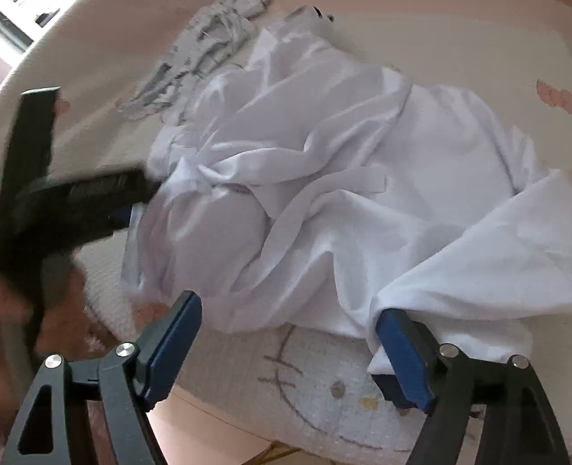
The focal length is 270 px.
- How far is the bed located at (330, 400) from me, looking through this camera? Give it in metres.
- 0.162 metres
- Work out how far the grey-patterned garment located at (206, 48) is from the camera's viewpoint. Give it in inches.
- 14.3 inches
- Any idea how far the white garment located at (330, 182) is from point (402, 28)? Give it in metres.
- 0.278 metres
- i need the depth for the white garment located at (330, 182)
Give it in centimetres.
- 17.5 centimetres
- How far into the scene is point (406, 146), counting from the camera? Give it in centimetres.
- 18.5 centimetres
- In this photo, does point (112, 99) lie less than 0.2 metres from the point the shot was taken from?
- no
